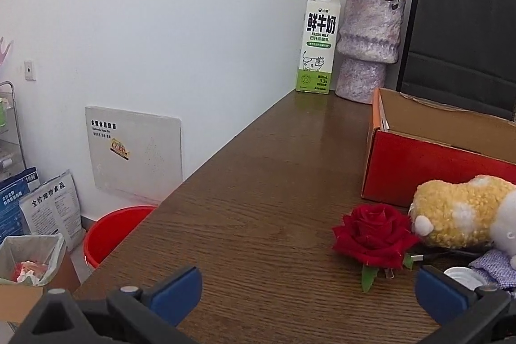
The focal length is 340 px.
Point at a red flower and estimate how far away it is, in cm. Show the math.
Pixel: (377, 237)
Endpoints: (342, 218), (406, 250)
Size in pixels = √((406 − 342)² + (250 − 218)²) = 72 px
Actual size ≈ 5.2 cm
Distance = focal length × actual size / size in pixels = 340 × 5.2 / 72 = 24.6 cm
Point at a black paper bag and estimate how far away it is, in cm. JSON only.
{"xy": [469, 28], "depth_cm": 57.5}
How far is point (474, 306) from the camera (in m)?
0.083
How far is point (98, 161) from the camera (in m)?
1.061
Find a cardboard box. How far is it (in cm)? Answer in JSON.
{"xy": [420, 142], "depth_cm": 28.5}
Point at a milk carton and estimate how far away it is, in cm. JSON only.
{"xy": [323, 4], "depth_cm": 63.0}
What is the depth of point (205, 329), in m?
0.177
